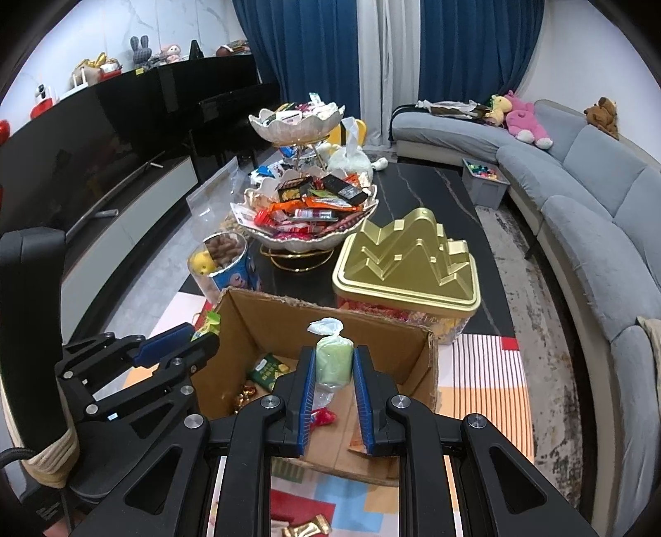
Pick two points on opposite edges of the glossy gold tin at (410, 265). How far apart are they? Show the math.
Physical span ~ 13.1 cm
Edges: (401, 310), (423, 207)
Span in pixels = sqrt((423 - 401)**2 + (310 - 207)**2) = 105 px
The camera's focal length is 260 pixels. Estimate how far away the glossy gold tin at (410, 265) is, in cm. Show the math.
Depth = focal length * physical span / span in pixels = 260 * 13.1 / 105 = 32.4 cm
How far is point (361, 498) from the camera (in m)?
0.230
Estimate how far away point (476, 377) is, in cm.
32.8
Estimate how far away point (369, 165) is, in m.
0.664
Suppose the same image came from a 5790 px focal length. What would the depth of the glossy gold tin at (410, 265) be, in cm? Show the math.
Depth = focal length * physical span / span in pixels = 5790 * 13.1 / 105 = 722.4 cm
